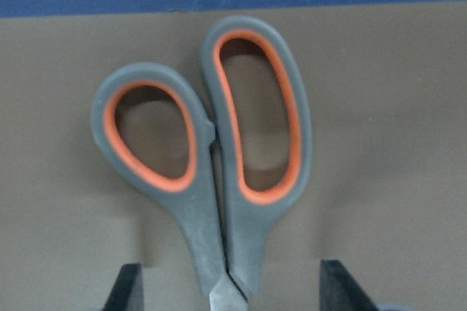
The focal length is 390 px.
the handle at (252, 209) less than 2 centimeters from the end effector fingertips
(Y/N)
N
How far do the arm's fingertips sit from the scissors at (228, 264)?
1.1 centimeters
